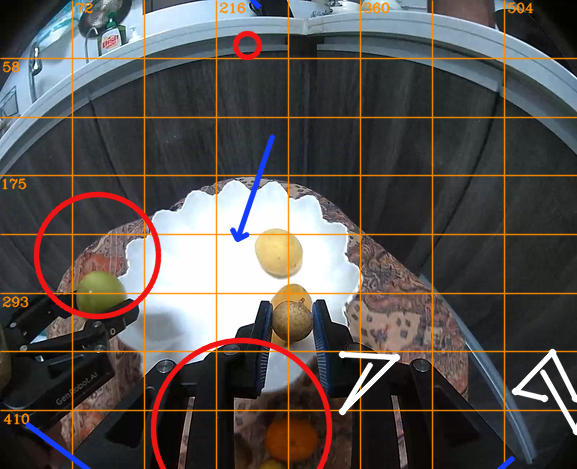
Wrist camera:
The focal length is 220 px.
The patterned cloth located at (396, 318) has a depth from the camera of 243 mm.
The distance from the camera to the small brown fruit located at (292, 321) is 113 mm.
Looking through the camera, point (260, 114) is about 408 mm away.
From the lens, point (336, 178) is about 457 mm away.
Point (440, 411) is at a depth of 43 mm.
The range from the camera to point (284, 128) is 460 mm.
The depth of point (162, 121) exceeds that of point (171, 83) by 43 mm.
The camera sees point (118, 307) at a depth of 122 mm.
